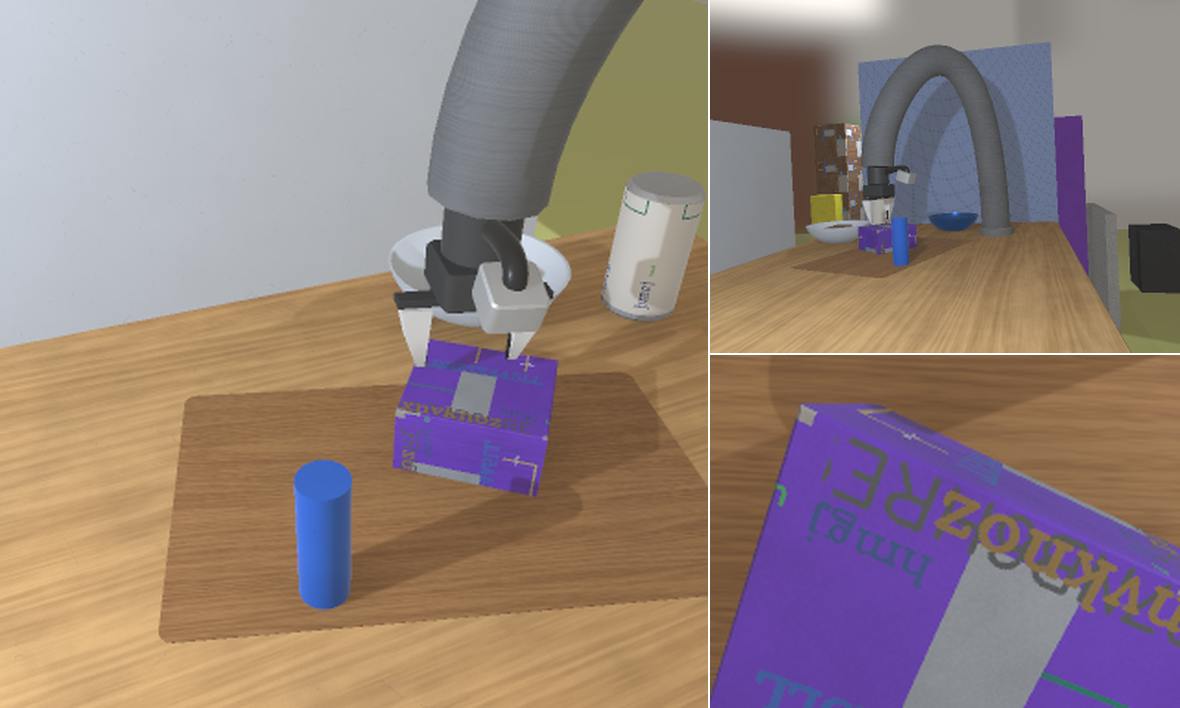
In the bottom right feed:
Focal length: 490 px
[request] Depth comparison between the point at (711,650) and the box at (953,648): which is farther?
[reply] It's the point at (711,650).
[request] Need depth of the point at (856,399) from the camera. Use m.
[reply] 0.151m from the camera.
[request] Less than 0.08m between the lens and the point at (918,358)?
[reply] no
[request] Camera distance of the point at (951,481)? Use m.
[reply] The point at (951,481) sits about 0.099m away.
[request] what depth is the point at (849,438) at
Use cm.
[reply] Depth: 10.0cm.
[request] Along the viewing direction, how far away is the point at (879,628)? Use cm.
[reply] Its depth is about 11.0cm.
